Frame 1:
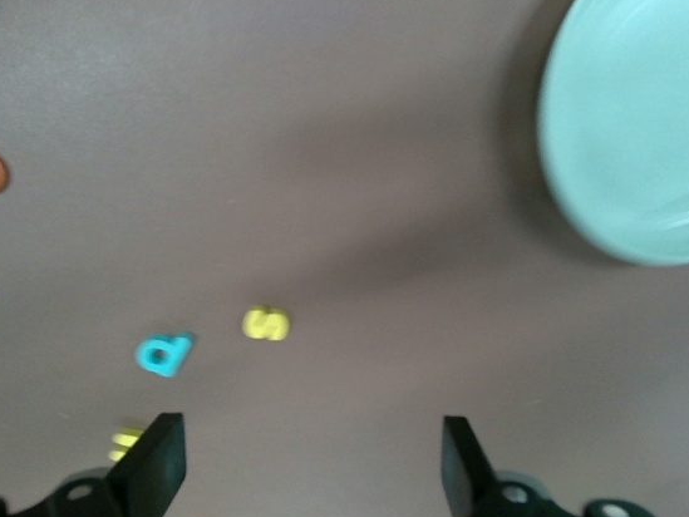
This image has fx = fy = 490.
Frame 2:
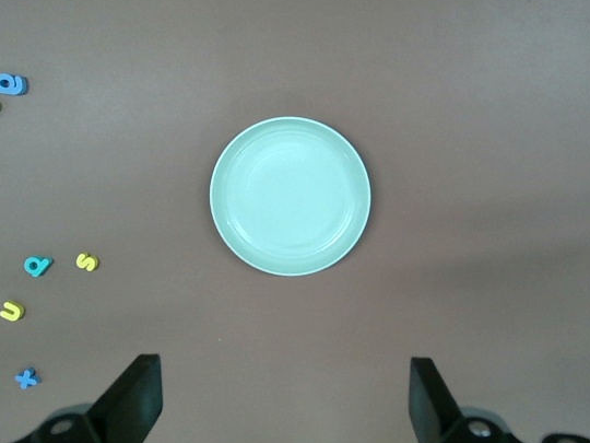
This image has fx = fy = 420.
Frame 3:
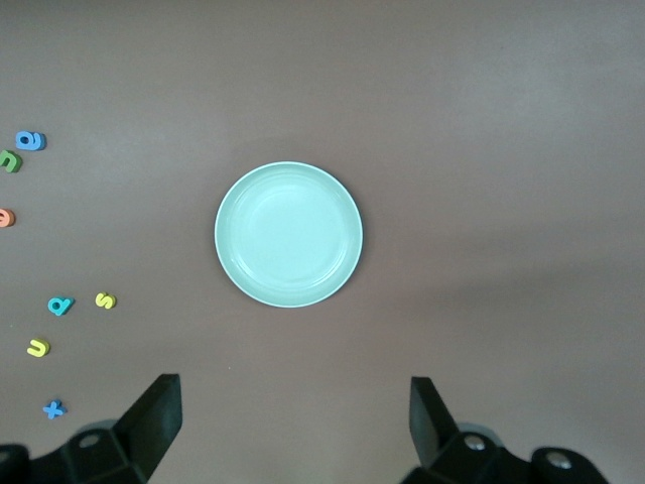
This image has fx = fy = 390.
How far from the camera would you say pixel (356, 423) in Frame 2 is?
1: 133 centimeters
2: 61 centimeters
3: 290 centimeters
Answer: 2
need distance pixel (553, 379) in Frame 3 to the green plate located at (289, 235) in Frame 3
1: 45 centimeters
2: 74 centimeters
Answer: 1
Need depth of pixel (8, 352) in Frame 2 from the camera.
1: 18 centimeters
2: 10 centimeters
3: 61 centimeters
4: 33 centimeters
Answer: 3
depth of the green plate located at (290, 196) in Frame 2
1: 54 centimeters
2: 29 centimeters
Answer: 1
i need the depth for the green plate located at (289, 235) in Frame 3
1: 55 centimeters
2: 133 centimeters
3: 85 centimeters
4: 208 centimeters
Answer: 1
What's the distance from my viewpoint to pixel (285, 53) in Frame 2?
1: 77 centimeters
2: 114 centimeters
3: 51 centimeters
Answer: 3
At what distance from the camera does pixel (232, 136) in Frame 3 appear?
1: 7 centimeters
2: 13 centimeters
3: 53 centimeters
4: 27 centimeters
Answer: 3
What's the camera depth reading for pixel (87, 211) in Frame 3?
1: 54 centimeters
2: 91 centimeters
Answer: 1
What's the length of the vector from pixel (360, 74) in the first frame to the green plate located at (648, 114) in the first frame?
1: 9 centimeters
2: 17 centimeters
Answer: 2
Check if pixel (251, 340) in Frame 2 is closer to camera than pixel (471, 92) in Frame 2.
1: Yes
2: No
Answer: 2
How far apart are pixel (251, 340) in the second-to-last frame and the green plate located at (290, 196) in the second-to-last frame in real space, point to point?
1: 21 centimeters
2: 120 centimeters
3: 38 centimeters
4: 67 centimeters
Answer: 1
